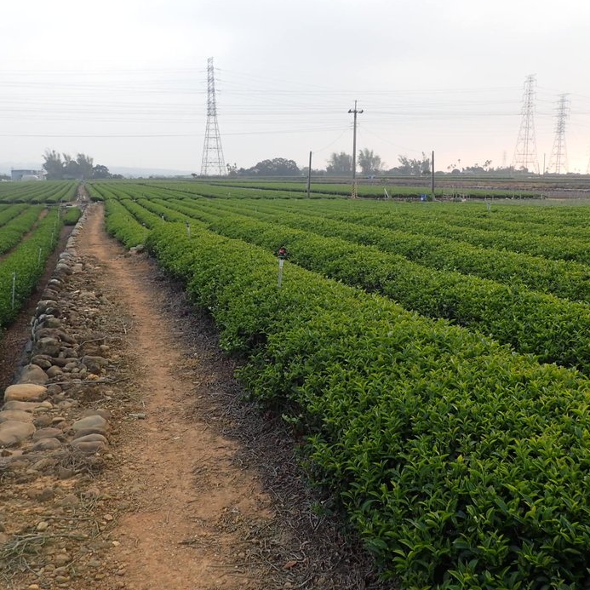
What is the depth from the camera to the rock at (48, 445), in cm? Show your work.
Edges: (32, 445), (63, 443)
Real size across the view ~ 33.1 cm
Size in the image = sqrt((63 - 32)**2 + (445 - 443)**2) = 31 px
Focal length ~ 510 px
Distance = focal length * real size / size in the image = 510 * 33.1 / 31 = 544.5 cm
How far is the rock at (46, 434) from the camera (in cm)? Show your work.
Edges: (33, 435), (63, 432)
Real size across the view ~ 33.7 cm
Size in the image = sqrt((63 - 33)**2 + (435 - 432)**2) = 30 px
Distance = focal length * real size / size in the image = 510 * 33.7 / 30 = 572.9 cm
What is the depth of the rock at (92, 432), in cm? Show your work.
Edges: (74, 433), (107, 432)
Real size across the view ~ 37.0 cm
Size in the image = sqrt((107 - 74)**2 + (433 - 432)**2) = 33 px
Distance = focal length * real size / size in the image = 510 * 37.0 / 33 = 571.8 cm
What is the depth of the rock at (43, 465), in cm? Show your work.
Edges: (33, 470), (54, 458)
Real size across the view ~ 24.1 cm
Size in the image = sqrt((54 - 33)**2 + (470 - 458)**2) = 24 px
Distance = focal length * real size / size in the image = 510 * 24.1 / 24 = 512.1 cm
